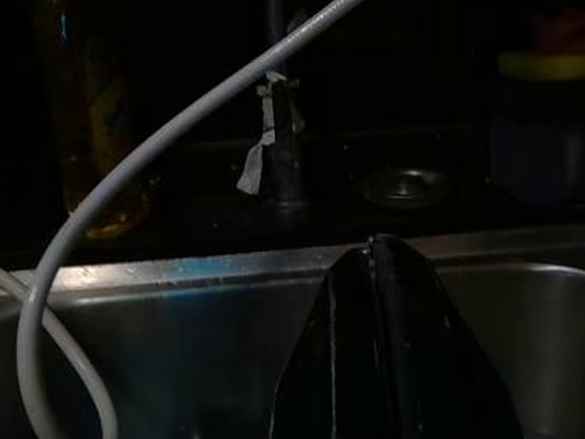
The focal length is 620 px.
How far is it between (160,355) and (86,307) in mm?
67

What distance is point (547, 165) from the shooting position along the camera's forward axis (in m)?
0.506

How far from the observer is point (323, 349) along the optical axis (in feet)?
0.256

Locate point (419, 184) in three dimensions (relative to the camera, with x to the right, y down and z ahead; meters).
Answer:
(0.111, -0.031, 0.543)

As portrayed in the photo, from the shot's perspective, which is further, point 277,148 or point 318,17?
point 277,148

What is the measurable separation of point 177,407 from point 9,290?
0.519 ft

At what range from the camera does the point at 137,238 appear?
52.5 cm

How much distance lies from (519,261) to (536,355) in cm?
7.4

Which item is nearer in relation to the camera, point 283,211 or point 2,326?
point 2,326

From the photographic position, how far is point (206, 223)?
540 millimetres

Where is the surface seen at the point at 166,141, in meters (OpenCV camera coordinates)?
(-0.078, -0.048, 0.389)

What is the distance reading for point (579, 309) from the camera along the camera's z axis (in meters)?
0.464

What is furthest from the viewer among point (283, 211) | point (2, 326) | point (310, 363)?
point (283, 211)

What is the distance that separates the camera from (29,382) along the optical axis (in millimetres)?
336

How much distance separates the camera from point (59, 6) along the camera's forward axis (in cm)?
45.0

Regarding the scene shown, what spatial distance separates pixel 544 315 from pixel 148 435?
329 millimetres

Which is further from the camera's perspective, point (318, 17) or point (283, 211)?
point (283, 211)

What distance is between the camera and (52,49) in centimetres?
45.9

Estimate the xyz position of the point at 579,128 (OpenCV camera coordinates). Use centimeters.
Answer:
(23.2, -7.4, 48.9)

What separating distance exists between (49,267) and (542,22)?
0.400m

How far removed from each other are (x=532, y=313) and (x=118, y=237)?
1.102 ft

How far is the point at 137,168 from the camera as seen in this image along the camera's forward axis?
38.3 centimetres

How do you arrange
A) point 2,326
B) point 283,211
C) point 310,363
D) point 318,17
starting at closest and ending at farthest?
point 310,363 → point 318,17 → point 2,326 → point 283,211
